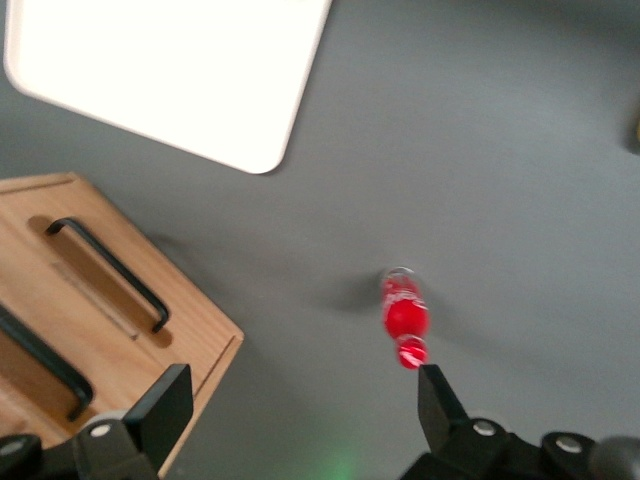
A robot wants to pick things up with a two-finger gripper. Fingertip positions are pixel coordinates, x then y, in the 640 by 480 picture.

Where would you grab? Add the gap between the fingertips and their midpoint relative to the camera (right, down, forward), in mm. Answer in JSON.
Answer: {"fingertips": [[391, 356], [428, 333]], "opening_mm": 47, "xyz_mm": [90, 111, 409]}

